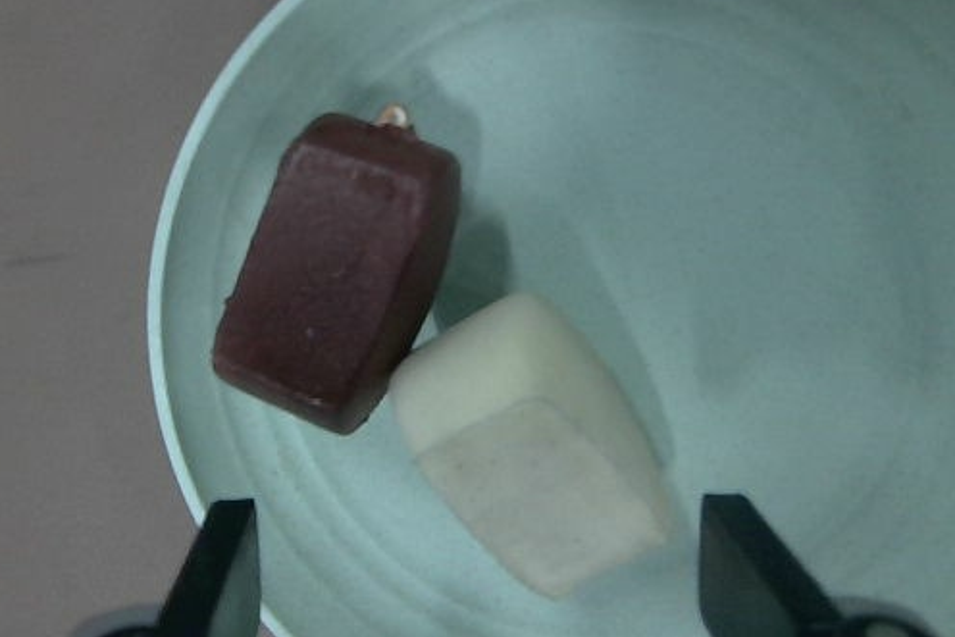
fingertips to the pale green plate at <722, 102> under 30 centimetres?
Yes
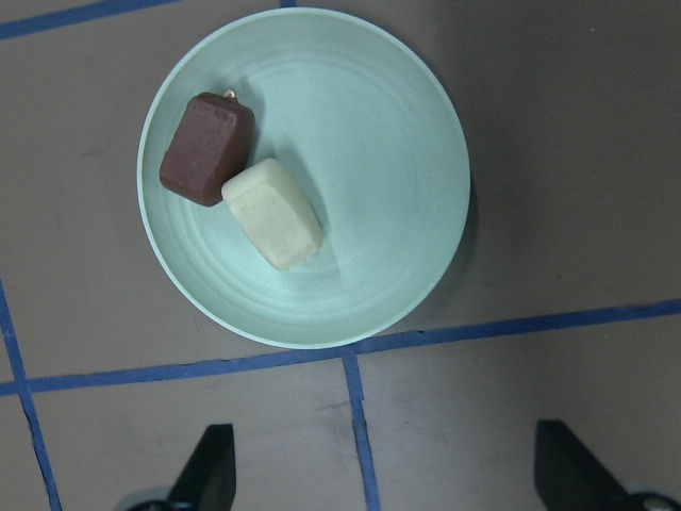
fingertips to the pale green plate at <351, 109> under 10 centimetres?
No
